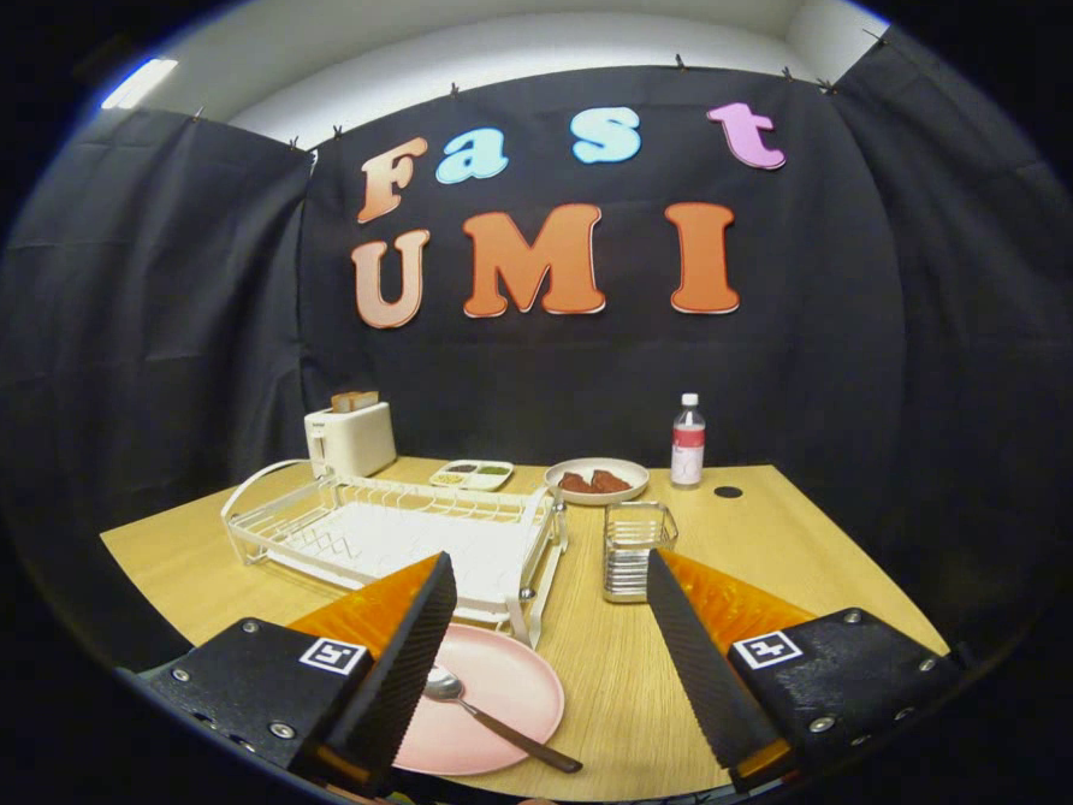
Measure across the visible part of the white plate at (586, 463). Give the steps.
Physical size ≈ 18.8 cm
Edges: (545, 481), (647, 481)
Apparent size = 647 - 545 = 102 px
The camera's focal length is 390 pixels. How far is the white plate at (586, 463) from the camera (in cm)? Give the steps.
Depth = focal length · physical size / apparent size = 390 · 18.8 / 102 = 71.9 cm
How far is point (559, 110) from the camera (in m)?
0.751
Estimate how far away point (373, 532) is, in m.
0.506
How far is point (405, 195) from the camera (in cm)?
89.4
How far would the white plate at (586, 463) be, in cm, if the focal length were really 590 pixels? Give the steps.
Depth = focal length · physical size / apparent size = 590 · 18.8 / 102 = 108.7 cm
